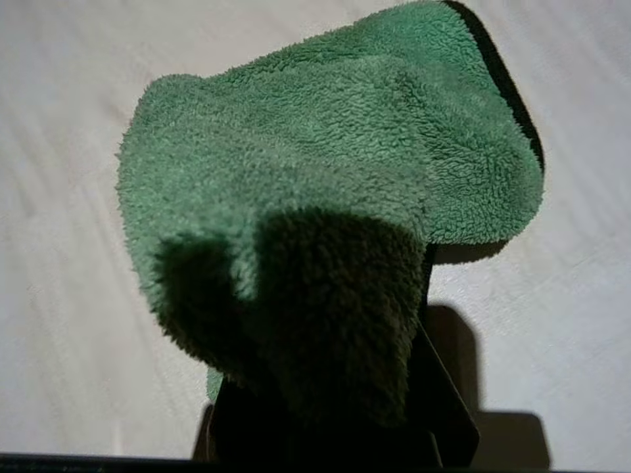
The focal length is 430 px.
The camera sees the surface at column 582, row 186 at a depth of 0.172 metres.
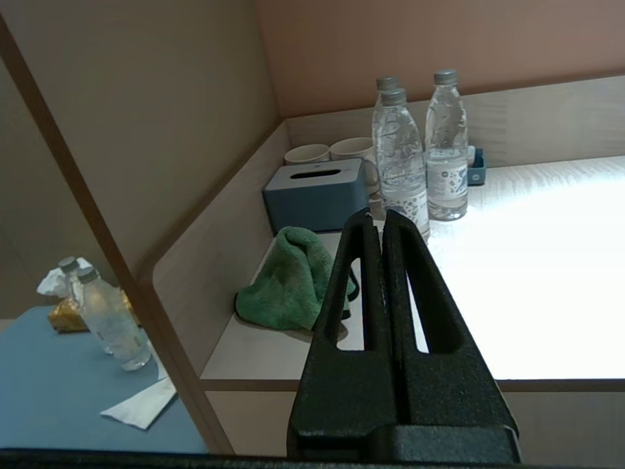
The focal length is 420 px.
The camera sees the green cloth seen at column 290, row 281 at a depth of 0.540 metres.
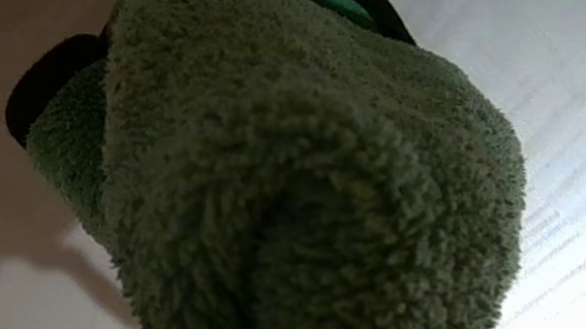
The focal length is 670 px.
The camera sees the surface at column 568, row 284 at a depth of 0.283 metres.
